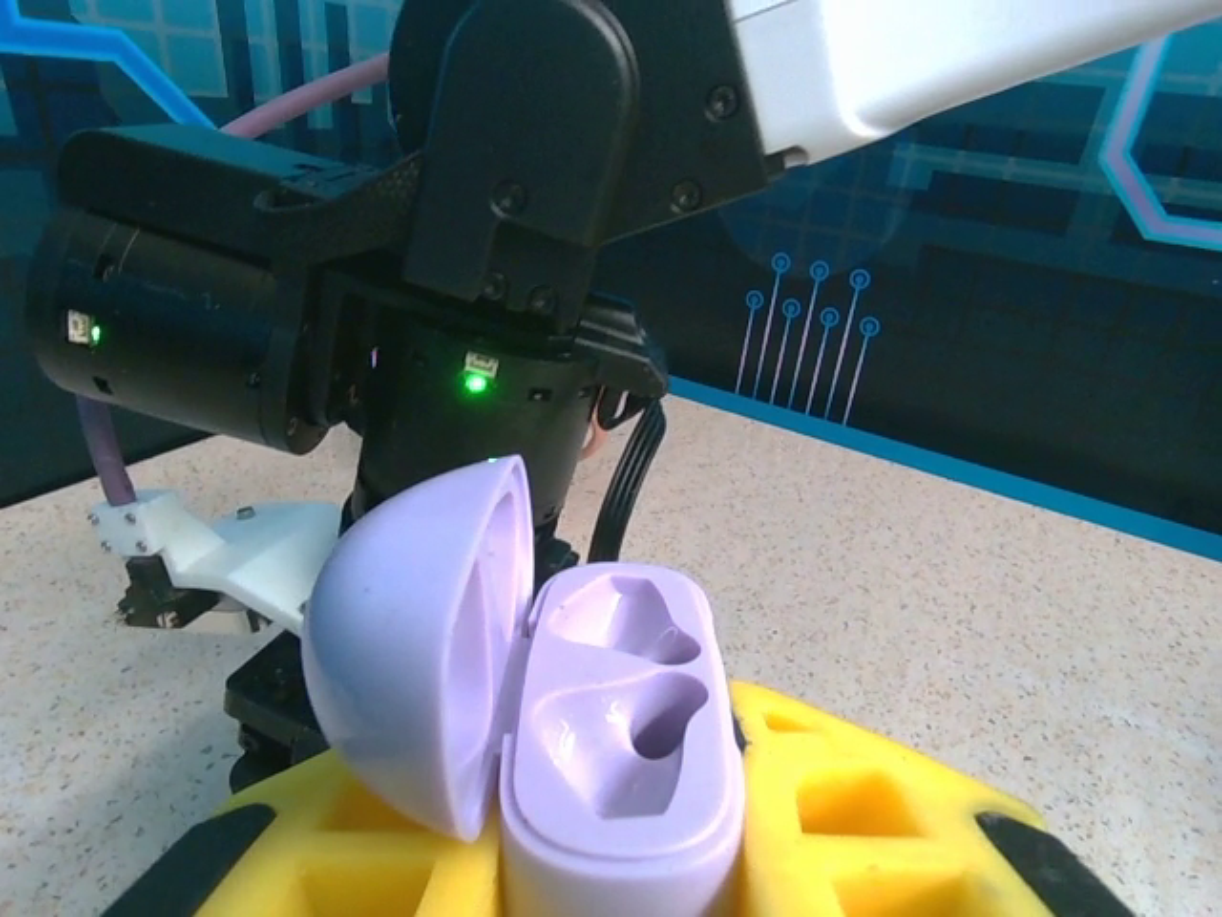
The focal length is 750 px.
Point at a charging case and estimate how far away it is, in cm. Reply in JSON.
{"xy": [575, 705], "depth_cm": 6.9}
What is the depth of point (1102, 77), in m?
0.523
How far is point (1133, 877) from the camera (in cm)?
29.1
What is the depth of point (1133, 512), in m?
0.601
